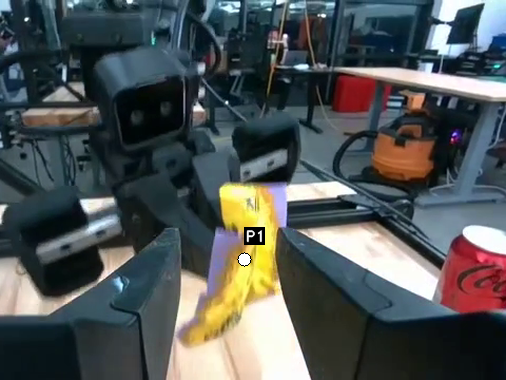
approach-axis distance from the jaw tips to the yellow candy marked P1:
2cm
